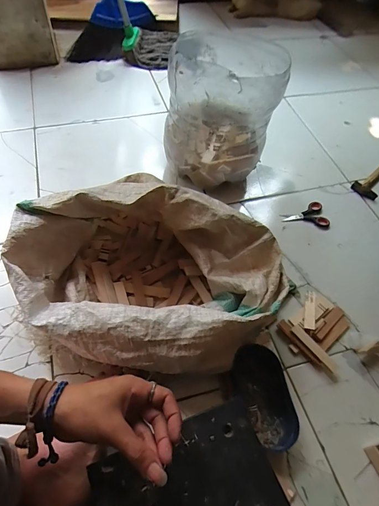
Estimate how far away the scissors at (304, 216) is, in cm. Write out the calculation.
Opposite edges: (282, 217), (329, 225)
True size across the line of sight ≈ 11.8 cm
Size in the image = sqrt((329 - 282)^2 + (225 - 217)^2) = 48 px
Focal length ≈ 320 px
Distance = focal length * true size / size in the image = 320 * 11.8 / 48 = 78.7 cm
